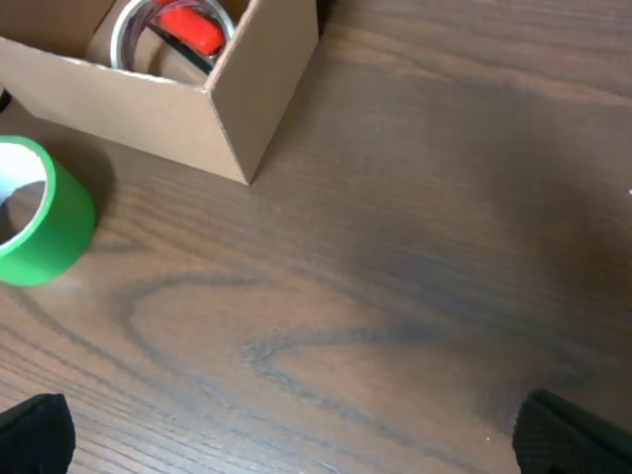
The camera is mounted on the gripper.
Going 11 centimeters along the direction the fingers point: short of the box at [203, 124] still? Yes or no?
Yes.
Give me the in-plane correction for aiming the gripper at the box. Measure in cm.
left 5.0, up 3.0
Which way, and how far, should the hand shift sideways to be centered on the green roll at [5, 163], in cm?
left 19.7
